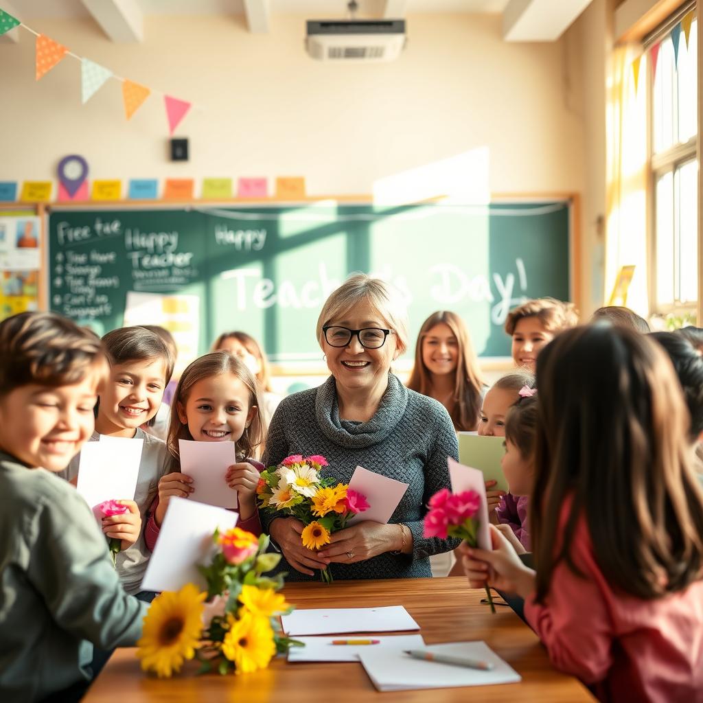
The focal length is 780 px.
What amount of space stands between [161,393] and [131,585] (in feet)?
1.90

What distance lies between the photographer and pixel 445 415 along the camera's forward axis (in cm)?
204

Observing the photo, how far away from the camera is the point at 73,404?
127 centimetres

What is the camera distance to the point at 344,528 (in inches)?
68.5

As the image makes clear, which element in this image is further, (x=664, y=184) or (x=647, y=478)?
(x=664, y=184)

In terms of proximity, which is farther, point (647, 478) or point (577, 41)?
point (577, 41)

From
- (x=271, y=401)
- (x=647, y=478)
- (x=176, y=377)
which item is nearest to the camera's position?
(x=647, y=478)

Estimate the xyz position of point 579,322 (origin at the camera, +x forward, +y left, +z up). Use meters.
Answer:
(4.43, -1.29, 0.17)

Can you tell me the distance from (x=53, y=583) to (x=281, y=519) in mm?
712

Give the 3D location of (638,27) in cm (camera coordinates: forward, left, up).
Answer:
(409, -151, 170)

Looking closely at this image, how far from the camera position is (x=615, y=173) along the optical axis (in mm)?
4395

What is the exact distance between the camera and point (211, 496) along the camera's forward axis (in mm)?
1886

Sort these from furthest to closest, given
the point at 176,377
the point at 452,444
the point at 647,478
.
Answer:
1. the point at 176,377
2. the point at 452,444
3. the point at 647,478

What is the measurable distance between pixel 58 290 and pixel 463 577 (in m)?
3.83

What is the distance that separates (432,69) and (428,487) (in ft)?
11.5

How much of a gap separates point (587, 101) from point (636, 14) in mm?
739

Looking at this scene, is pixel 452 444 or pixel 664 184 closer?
pixel 452 444

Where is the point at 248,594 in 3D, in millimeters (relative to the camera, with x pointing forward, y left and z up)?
(1214, 161, -378)

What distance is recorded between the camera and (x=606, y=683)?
1.22 meters

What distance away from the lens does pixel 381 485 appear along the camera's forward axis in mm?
1668

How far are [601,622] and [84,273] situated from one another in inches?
170

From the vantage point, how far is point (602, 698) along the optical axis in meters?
1.23

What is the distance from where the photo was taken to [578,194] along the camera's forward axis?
15.8ft
